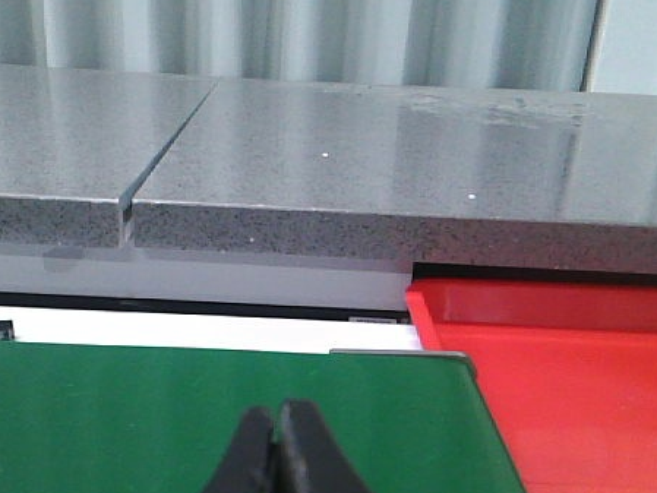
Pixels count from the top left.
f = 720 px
**Question:** Does the spot at pixel (400, 231) fall at a range of less than 29 centimetres from the camera?
**Answer:** no

**Question:** depth of the spot at pixel (518, 328)
A rough figure will do. Don't use digits.
**Answer:** fifty-seven centimetres

**Question:** The spot at pixel (545, 40) vs the spot at pixel (609, 265), which is nearer the lens?
**Answer:** the spot at pixel (609, 265)

**Question:** How far apart, point to point, are the spot at pixel (545, 40) and the spot at pixel (139, 457)? A rough figure will do. Don't use digits.
**Answer:** ninety-four centimetres

**Question:** How far is it from the spot at pixel (65, 63) over to the spot at pixel (400, 231)? A rough figure will do. Don't use digits.
**Answer:** seventy centimetres

**Question:** Depth comparison between the spot at pixel (177, 183) and the spot at pixel (65, 63): which is farther?
**Answer:** the spot at pixel (65, 63)

